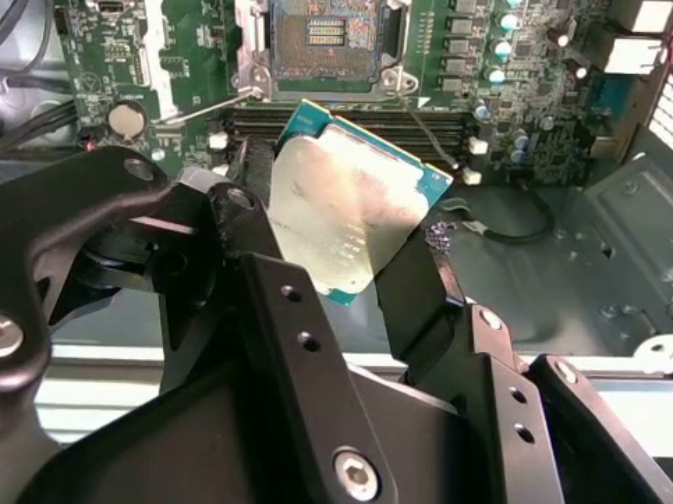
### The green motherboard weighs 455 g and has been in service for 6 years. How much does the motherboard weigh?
455 g

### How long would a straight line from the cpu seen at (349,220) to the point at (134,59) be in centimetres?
21.0

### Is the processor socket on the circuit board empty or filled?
empty

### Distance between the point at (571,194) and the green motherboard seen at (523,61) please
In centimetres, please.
8.1

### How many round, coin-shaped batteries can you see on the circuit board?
There is one coin-shaped battery.

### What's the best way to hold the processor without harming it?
by its edges, avoiding the contacts

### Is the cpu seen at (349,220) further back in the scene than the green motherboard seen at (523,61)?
no

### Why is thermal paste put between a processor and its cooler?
to help heat transfer

